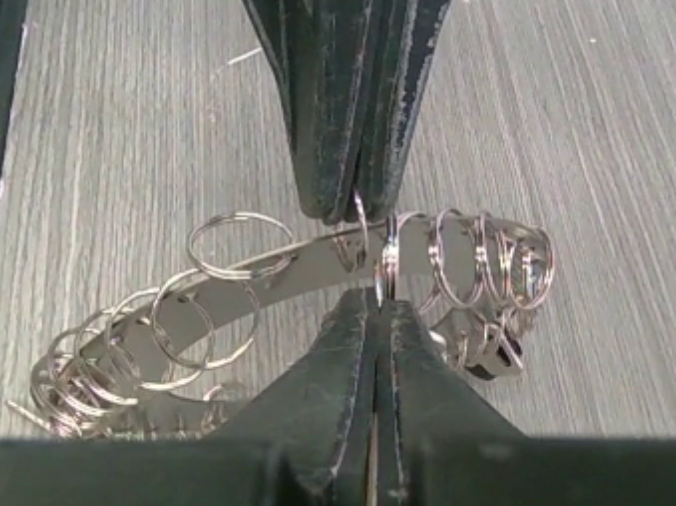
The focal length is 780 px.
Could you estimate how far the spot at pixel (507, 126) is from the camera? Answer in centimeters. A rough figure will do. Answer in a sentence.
The range from the camera to the spot at pixel (507, 126) is 37cm.
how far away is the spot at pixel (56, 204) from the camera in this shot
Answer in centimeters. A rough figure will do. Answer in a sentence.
In this image, the depth of the spot at pixel (56, 204) is roughly 31cm.
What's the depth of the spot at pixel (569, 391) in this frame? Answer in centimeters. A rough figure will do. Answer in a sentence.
Along the camera's viewing axis, the spot at pixel (569, 391) is 31cm out.
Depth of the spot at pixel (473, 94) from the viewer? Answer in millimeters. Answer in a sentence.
In camera coordinates, the spot at pixel (473, 94) has a depth of 378mm.
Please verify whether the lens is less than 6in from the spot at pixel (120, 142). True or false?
false
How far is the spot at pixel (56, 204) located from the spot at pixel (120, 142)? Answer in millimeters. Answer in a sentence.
A string stretched from the spot at pixel (56, 204) to the spot at pixel (120, 142) would measure 38mm.
